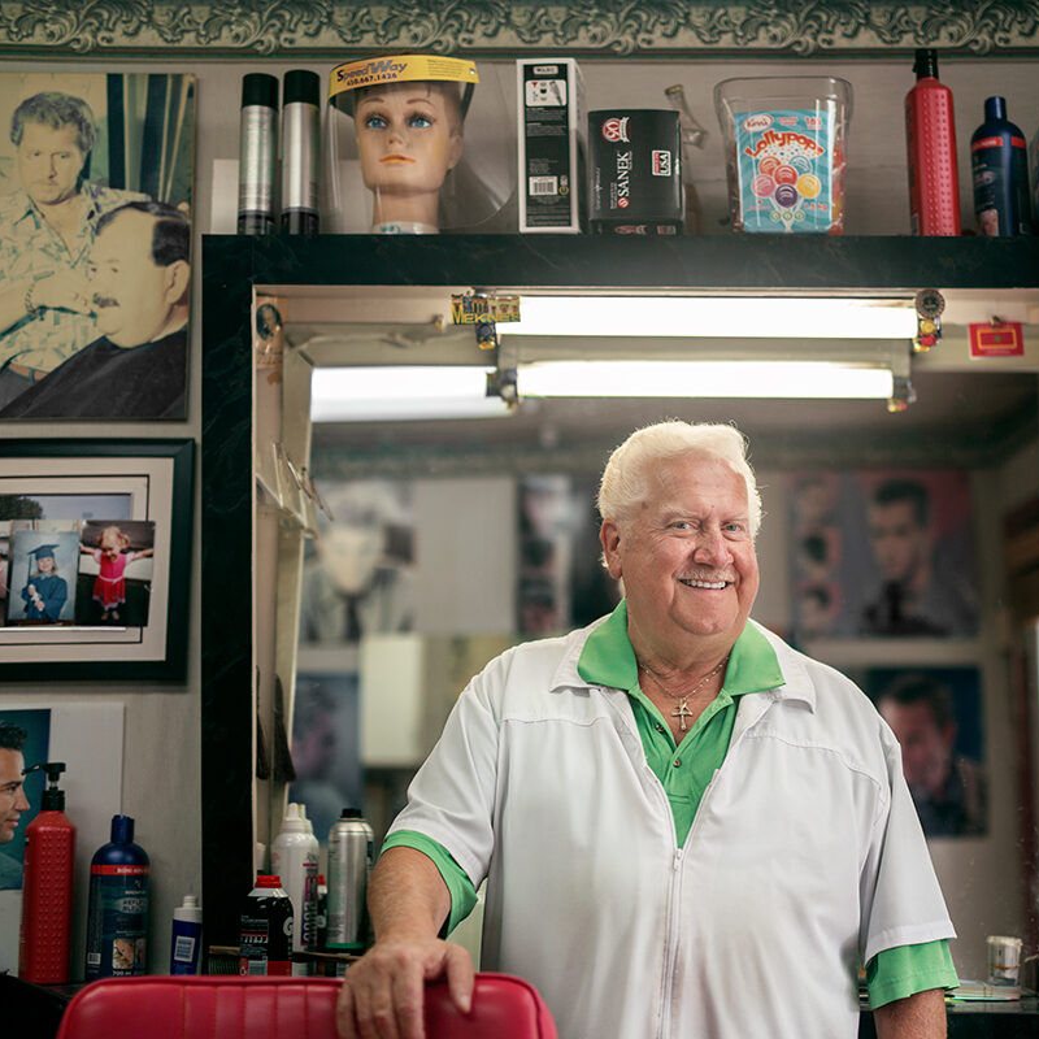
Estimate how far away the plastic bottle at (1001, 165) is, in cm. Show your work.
Endpoints: (995, 95), (1004, 236)
Physical span ≈ 29.2 cm
Apparent span = sqrt((1004 - 995)^2 + (236 - 95)^2) = 141 px
Focal length ≈ 1400 px
Depth = focal length * physical span / apparent span = 1400 * 29.2 / 141 = 289.9 cm
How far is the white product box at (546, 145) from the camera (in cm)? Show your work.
Endpoints: (550, 59), (553, 232)
Physical span ≈ 35.0 cm
Apparent span = sqrt((553 - 550)^2 + (232 - 59)^2) = 173 px
Depth = focal length * physical span / apparent span = 1400 * 35.0 / 173 = 283.2 cm
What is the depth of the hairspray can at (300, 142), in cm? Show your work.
Endpoints: (303, 69), (300, 234)
Physical span ≈ 33.8 cm
Apparent span = sqrt((303 - 300)^2 + (234 - 69)^2) = 165 px
Depth = focal length * physical span / apparent span = 1400 * 33.8 / 165 = 286.8 cm
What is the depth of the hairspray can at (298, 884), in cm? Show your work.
Endpoints: (295, 803), (295, 949)
Physical span ≈ 29.2 cm
Apparent span = 949 - 803 = 146 px
Depth = focal length * physical span / apparent span = 1400 * 29.2 / 146 = 280.0 cm
